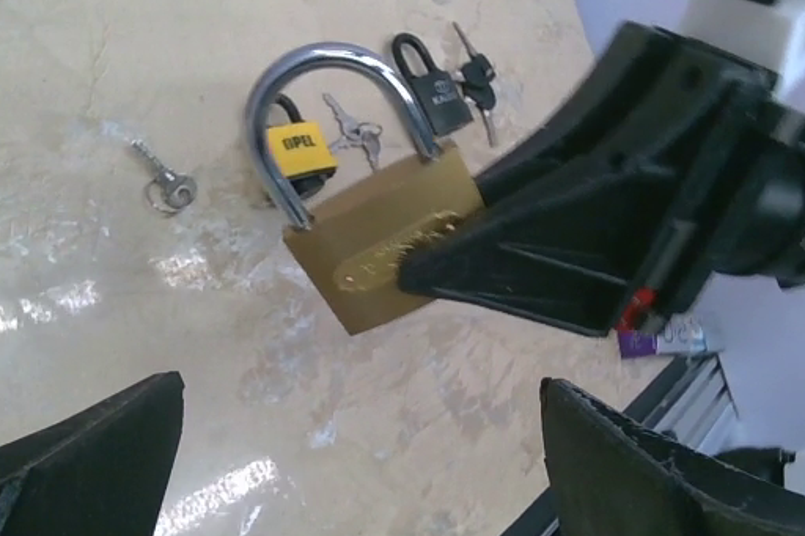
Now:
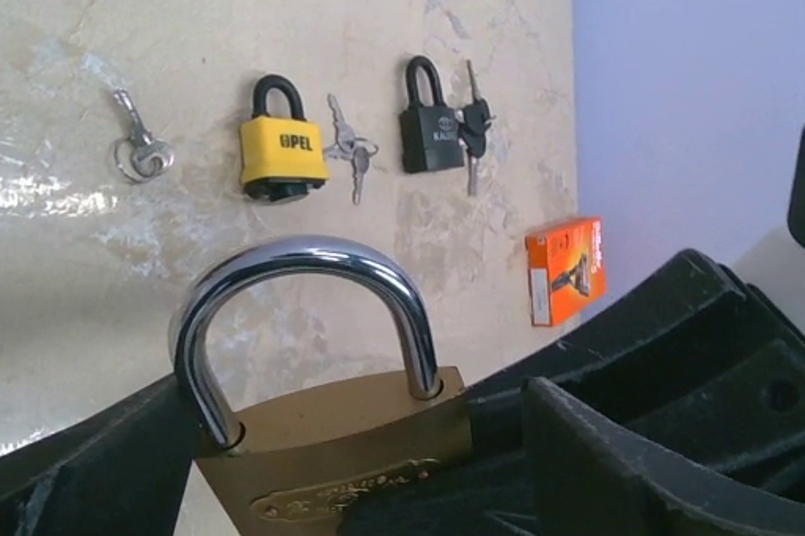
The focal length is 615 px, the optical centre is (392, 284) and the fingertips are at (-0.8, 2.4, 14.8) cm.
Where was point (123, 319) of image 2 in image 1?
[192, 330]
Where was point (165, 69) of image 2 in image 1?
[171, 115]
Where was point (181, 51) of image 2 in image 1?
[180, 95]
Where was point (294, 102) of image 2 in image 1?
[290, 109]
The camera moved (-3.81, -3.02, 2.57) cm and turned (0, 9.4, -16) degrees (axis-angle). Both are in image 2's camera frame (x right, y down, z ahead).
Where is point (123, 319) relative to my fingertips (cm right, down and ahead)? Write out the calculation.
Match in image 1: (192, 330)
Lens distortion: small
Corrected for the turn = (192, 330) rotated by (0, -9.4, 16) degrees = (69, 258)
Parallax in y = 258 - 319 = -61 px
Pixels from centre = 258 - 284 = -26 px
Depth = (focal length * move down - pixels from centre * move ahead) / parallax = (615 * (-3.02) - (-26) * 2.57) / (-61) = (-1857.3 - (-66.82)) / (-61) = -1790.48 / (-61) = 29.4 cm
Right of the camera = (x - centre x) * depth / focal length = (123 - 392) * 29.4 / 615 = -12.9 cm
Down from the camera = (y - centre y) * depth / focal length = (319 - 284) * 29.4 / 615 = 1.7 cm
From the fingertips = (right, down, depth) - fingertips = (-12.9, 1.7, 29.4) - (-0.8, 2.4, 14.8) = (-12.1, -0.7, 14.6) cm
Would closing now pinch that exact spot? no
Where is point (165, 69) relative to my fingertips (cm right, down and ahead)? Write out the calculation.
Match in image 1: (171, 115)
Lens distortion: small
Corrected for the turn = (171, 115) rotated by (0, -9.4, 16) degrees = (111, 30)
Parallax in x = 111 - 165 = -54 px
Pixels from centre = 111 - 392 = -281 px
Depth = (focal length * move right - pixels from centre * move ahead) / parallax = (615 * (-3.81) - (-281) * 2.57) / (-54) = (-2343.15 - (-722.17)) / (-54) = -1620.98 / (-54) = 30.0 cm
Right of the camera = (x - centre x) * depth / focal length = (165 - 392) * 30.0 / 615 = -11.1 cm
Down from the camera = (y - centre y) * depth / focal length = (69 - 284) * 30.0 / 615 = -10.5 cm
From the fingertips = (right, down, depth) - fingertips = (-11.1, -10.5, 30.0) - (-0.8, 2.4, 14.8) = (-10.3, -12.9, 15.2) cm
Would closing now pinch that exact spot? no
